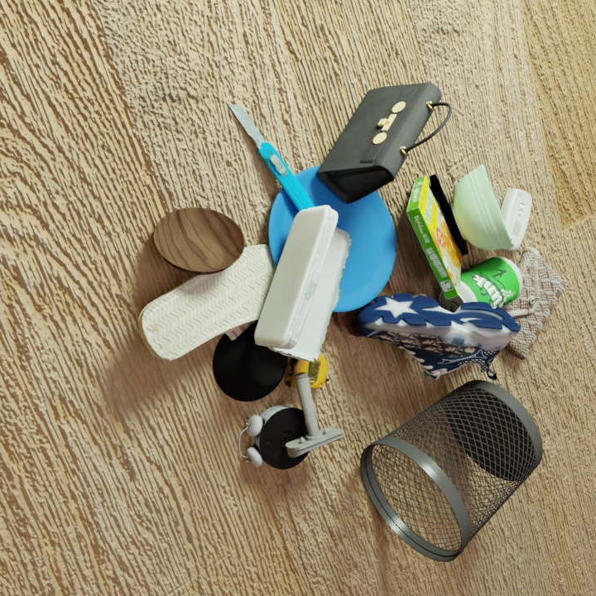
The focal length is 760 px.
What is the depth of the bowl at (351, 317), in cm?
121.8
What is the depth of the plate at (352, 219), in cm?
116.0
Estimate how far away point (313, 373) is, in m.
1.157
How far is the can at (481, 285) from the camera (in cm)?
132.7
